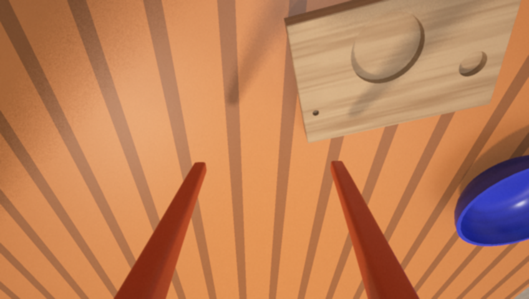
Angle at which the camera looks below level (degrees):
50
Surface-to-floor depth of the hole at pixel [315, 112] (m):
0.003
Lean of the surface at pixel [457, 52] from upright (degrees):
90
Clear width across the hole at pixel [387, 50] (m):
0.038
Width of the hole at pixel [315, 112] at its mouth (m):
0.004
